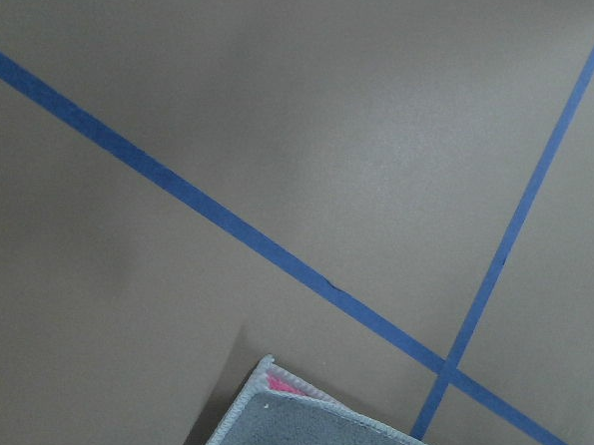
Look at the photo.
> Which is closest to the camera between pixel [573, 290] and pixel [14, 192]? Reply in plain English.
Between pixel [14, 192] and pixel [573, 290], the nearer to the camera turns out to be pixel [14, 192].
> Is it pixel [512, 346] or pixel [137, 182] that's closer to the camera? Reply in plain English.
From the camera's viewpoint, the closer of pixel [512, 346] and pixel [137, 182] is pixel [137, 182].
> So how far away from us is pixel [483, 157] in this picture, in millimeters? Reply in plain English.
Pixel [483, 157] sits 307mm from the camera.
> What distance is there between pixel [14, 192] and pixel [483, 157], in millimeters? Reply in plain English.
The direct distance between pixel [14, 192] and pixel [483, 157] works out to 272mm.
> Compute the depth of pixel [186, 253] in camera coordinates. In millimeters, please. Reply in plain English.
From the lens, pixel [186, 253] is about 237mm away.
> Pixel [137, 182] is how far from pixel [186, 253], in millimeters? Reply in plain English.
Straight-line distance, pixel [186, 253] to pixel [137, 182]: 43mm.
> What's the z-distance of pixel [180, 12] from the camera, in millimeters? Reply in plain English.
Measured from the camera, pixel [180, 12] is 241mm away.
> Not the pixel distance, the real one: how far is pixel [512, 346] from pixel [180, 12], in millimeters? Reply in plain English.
Pixel [512, 346] and pixel [180, 12] sit about 290mm from each other.
